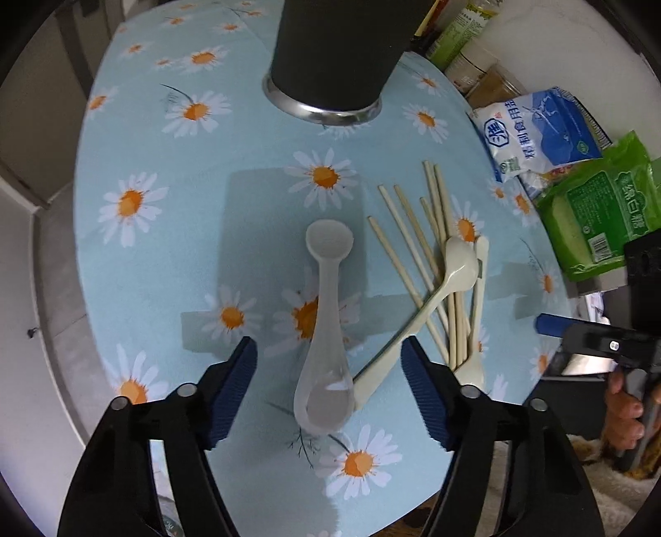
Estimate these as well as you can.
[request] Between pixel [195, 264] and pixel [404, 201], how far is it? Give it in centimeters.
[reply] approx. 16 cm
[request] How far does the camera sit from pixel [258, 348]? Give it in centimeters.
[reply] approx. 14 cm
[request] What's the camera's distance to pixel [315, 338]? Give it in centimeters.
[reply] approx. 14 cm
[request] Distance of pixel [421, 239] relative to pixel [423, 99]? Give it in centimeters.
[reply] approx. 20 cm
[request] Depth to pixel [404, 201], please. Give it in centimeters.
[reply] approx. 19 cm
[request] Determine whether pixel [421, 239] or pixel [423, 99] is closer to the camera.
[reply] pixel [421, 239]
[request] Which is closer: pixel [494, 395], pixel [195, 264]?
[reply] pixel [195, 264]
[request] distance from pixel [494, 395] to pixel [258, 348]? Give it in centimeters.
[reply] approx. 21 cm
